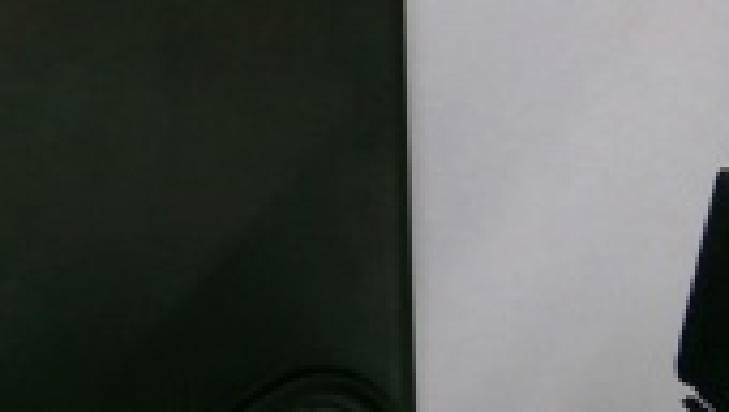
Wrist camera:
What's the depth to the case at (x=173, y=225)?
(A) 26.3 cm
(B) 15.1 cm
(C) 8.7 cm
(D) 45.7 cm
B

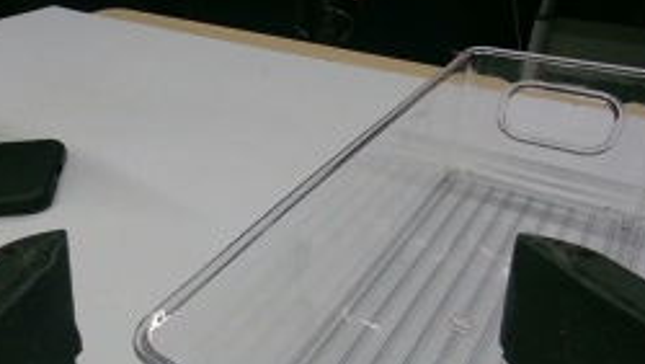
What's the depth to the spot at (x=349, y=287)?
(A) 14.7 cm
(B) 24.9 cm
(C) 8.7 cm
B

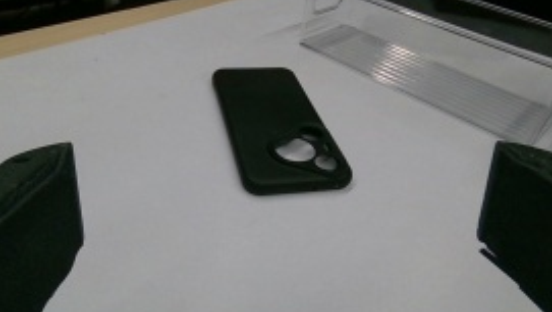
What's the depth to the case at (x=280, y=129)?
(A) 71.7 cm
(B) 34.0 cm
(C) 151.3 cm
B

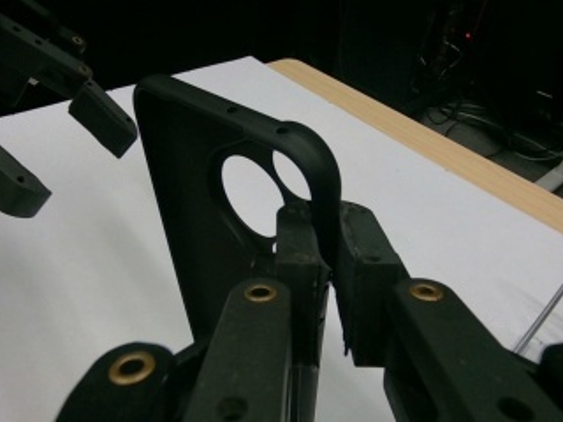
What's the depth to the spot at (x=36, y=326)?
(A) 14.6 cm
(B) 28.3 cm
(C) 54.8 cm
B

